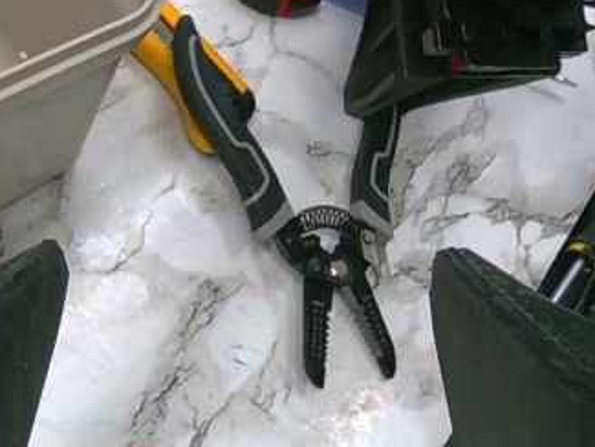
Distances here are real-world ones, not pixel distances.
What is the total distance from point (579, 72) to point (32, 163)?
32.9 centimetres

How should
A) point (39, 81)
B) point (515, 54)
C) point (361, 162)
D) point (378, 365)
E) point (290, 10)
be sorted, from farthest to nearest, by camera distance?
point (290, 10) > point (361, 162) > point (378, 365) > point (515, 54) > point (39, 81)

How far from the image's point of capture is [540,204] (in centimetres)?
37.6

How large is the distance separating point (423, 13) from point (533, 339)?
20.6 centimetres

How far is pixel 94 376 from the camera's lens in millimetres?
265

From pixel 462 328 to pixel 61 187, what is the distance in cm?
20.8

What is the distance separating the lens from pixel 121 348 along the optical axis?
273mm

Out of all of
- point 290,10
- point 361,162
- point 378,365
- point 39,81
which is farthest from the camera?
point 290,10

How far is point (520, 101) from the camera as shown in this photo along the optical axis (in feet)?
1.32

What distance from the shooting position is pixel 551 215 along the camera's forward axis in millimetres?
376

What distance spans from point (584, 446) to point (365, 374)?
22.7 cm

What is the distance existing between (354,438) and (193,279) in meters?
0.09

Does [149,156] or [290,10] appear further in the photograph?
[290,10]

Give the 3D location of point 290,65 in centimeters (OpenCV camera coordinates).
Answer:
(-0.4, -8.0, 35.8)

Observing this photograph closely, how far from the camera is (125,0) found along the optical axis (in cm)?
21.4

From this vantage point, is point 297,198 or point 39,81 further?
point 297,198

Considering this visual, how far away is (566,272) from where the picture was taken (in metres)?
0.36

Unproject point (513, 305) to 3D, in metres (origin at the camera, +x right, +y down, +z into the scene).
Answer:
(0.033, 0.012, 0.110)

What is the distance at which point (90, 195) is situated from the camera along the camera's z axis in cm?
29.3

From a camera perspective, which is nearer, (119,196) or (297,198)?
(119,196)

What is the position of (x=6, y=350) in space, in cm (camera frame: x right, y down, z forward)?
(-4.8, 2.1, 11.8)

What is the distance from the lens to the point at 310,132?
344 millimetres

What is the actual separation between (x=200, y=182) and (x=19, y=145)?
0.10m
